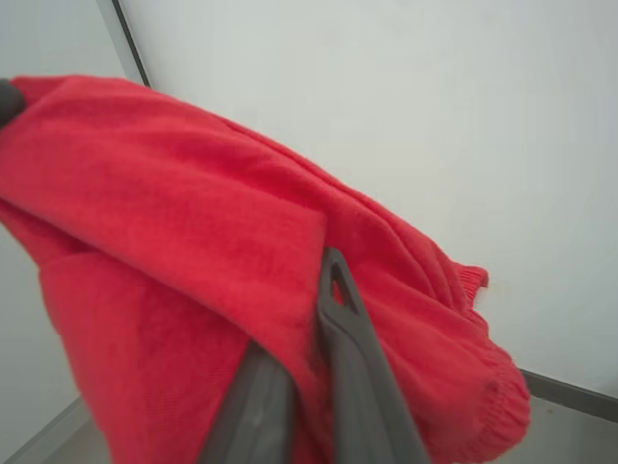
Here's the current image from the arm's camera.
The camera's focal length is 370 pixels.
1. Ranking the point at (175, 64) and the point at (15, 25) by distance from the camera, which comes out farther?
the point at (175, 64)
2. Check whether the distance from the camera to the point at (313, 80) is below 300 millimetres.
no
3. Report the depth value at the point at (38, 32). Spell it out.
five hundred eighty millimetres
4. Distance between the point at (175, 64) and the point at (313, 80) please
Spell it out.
three hundred thirty-seven millimetres
